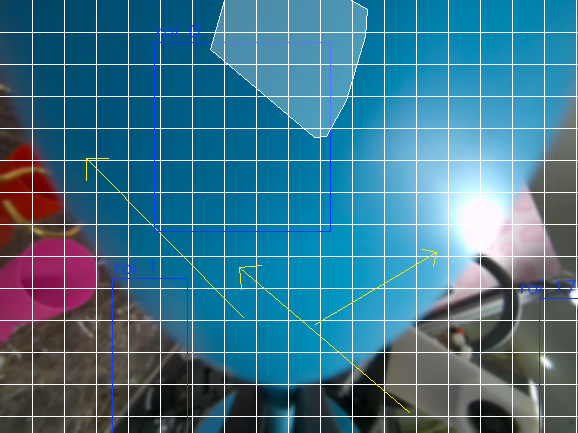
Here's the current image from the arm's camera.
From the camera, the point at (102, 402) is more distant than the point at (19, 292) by 17 centimeters.
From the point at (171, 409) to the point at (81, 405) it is 14 centimeters.
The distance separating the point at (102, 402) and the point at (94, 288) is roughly 24 centimeters.
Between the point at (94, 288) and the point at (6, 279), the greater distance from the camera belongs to the point at (94, 288).
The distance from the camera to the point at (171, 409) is 42 centimeters.
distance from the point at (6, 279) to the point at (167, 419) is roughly 35 centimeters
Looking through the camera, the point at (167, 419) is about 43 centimeters away.
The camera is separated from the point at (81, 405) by 37 centimeters.
